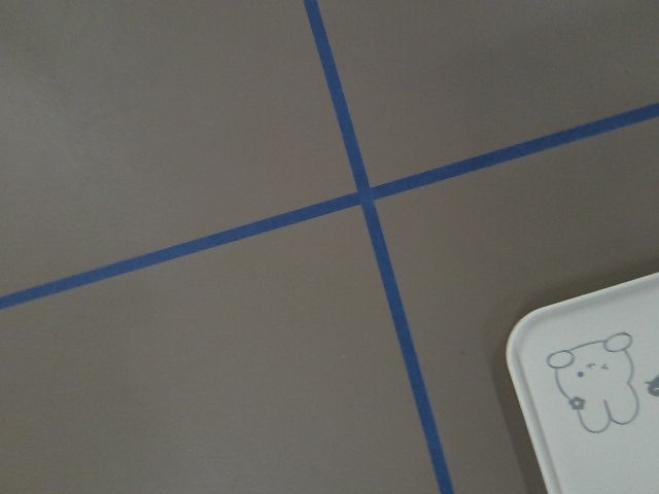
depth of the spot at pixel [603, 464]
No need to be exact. Roughly 337 mm.
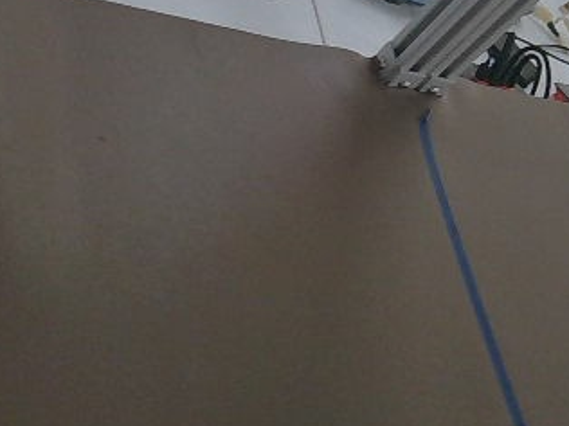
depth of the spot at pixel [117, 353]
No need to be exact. Roughly 474 mm.
